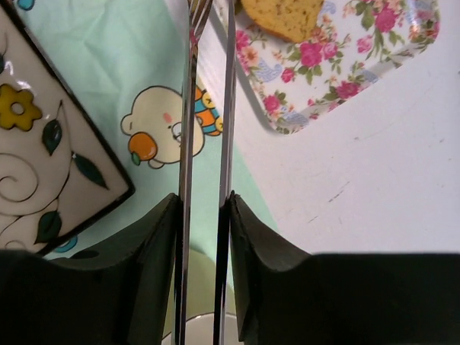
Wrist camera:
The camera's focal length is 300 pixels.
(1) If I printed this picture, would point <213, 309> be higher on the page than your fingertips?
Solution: No
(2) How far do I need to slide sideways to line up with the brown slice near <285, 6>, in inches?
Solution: Right: 2.4 in
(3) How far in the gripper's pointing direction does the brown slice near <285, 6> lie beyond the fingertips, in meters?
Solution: Approx. 0.169 m
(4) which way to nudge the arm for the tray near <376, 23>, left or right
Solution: Right
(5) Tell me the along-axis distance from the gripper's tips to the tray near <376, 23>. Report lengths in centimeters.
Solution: Approx. 21.6 cm
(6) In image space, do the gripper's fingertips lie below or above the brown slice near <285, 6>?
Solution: Below
